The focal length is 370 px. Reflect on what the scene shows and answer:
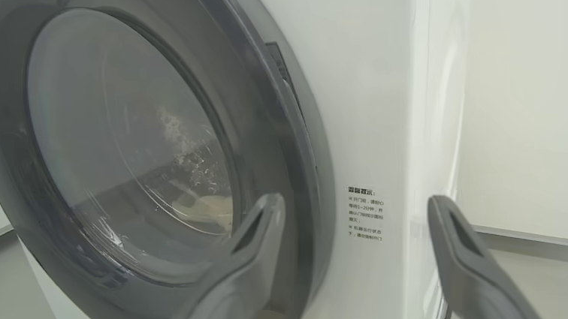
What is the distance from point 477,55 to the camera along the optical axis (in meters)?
0.708

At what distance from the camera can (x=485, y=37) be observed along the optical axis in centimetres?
68.9

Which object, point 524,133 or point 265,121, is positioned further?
point 524,133

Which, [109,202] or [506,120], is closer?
[109,202]

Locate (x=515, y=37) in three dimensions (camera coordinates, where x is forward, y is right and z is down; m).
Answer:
(0.665, 0.448, -0.240)

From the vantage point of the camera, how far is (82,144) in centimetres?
43.9

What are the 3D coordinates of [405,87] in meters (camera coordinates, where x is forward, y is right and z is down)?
(0.223, 0.075, -0.045)

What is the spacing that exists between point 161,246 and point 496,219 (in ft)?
2.415

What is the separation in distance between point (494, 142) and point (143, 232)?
2.291 feet

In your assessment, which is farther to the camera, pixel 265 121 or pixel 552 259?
pixel 552 259

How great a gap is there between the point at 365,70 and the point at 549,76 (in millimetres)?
644

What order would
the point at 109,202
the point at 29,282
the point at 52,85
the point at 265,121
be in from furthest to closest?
1. the point at 29,282
2. the point at 109,202
3. the point at 52,85
4. the point at 265,121

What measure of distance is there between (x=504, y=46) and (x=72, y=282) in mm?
796

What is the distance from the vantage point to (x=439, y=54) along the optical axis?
0.264 metres

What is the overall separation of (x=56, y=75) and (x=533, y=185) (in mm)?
858

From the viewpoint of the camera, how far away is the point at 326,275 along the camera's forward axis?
30.8cm

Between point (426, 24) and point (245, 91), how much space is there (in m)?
0.121

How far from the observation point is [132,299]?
41.7 cm

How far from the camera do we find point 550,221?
0.757 metres

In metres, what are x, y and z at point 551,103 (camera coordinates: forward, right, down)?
(0.676, 0.535, -0.115)

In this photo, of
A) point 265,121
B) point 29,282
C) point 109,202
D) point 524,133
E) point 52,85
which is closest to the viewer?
point 265,121

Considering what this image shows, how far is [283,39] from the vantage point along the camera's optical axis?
24.9cm

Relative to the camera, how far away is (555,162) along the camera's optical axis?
0.710 metres
